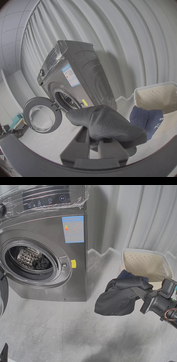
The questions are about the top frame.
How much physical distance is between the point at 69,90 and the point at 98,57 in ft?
1.708

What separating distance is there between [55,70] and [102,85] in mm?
345

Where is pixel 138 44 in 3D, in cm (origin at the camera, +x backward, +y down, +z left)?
(-41.7, -48.4, -52.9)

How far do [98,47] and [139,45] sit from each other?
477mm

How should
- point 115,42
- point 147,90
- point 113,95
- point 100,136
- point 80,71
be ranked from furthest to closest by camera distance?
point 113,95
point 115,42
point 147,90
point 80,71
point 100,136

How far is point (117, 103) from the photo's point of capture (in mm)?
817

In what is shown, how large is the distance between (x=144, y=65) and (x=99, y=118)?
0.834 meters

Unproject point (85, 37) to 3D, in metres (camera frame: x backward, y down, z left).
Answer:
(-0.562, -0.591, 0.046)

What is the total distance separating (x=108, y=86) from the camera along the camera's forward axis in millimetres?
581

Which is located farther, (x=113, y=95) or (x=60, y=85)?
(x=113, y=95)

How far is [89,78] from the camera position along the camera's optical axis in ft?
1.137

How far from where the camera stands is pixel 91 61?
1.364 ft

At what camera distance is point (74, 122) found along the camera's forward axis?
89 millimetres

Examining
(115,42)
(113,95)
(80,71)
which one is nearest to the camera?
(80,71)

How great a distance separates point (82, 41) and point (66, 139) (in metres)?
1.365

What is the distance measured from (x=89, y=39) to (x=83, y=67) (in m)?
0.512

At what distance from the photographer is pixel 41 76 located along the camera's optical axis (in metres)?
0.443

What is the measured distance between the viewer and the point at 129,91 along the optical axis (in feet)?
2.403

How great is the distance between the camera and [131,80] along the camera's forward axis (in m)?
0.691

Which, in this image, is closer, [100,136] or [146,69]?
[100,136]

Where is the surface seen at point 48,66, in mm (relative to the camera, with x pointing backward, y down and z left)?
(-321, -133, 250)

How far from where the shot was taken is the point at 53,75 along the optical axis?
13.78 inches

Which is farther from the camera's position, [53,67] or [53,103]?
[53,103]
